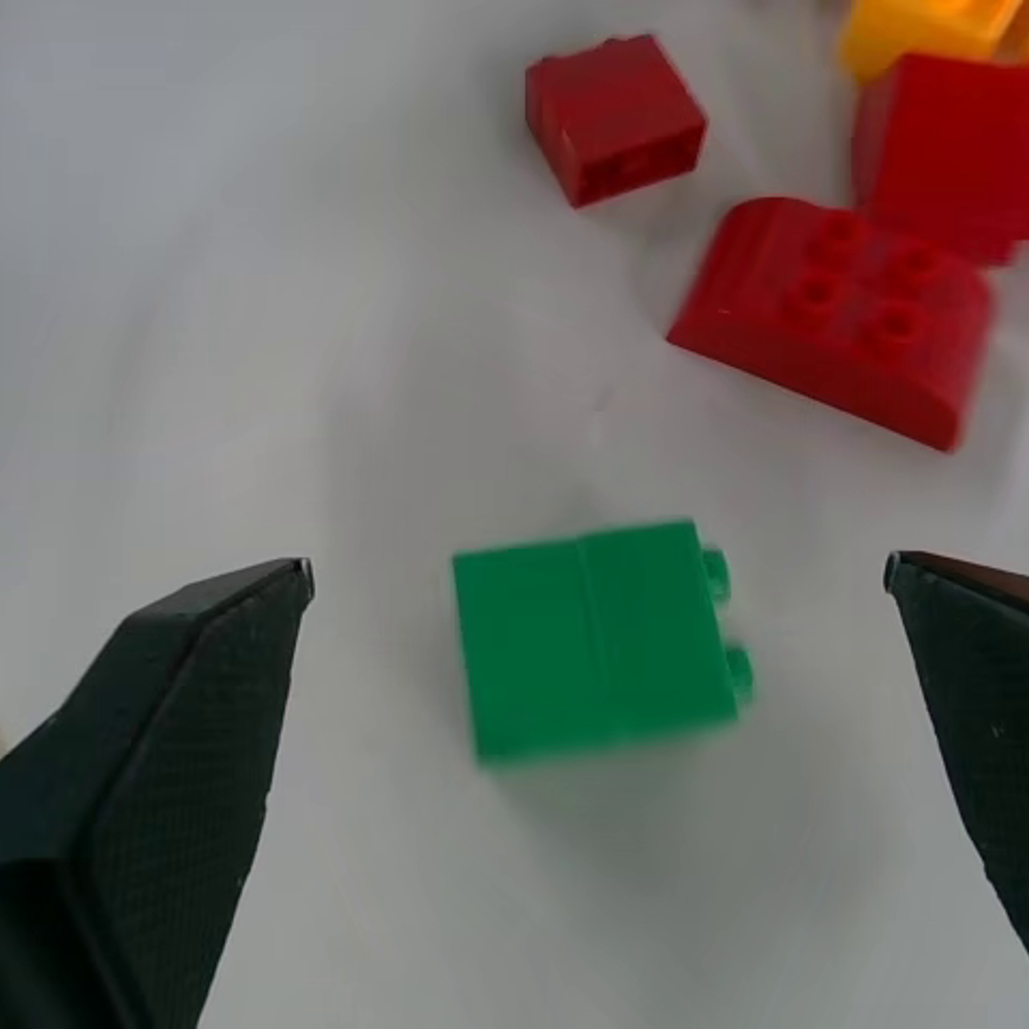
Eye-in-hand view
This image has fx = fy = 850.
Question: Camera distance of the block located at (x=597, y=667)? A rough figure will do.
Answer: About 12 cm.

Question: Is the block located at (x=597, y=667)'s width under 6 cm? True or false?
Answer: True.

